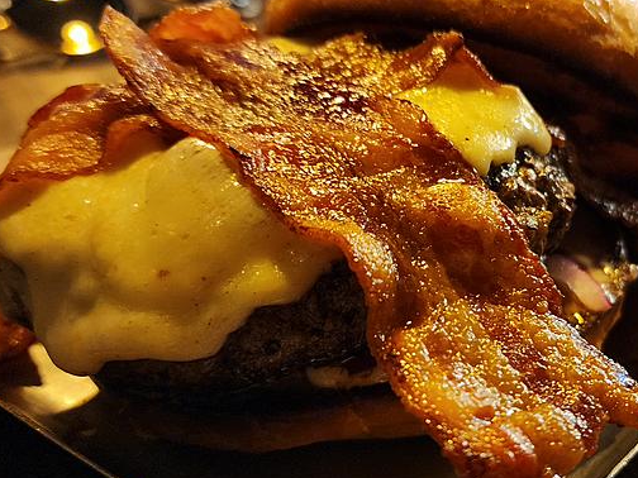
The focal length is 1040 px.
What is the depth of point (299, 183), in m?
0.200
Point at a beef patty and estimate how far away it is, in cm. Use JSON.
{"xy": [322, 309], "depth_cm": 20.7}
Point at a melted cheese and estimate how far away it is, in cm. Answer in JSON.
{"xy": [200, 235], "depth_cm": 20.0}
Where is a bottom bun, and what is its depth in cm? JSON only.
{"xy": [276, 424], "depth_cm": 20.8}
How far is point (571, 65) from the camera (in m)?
0.250
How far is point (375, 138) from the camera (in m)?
0.212
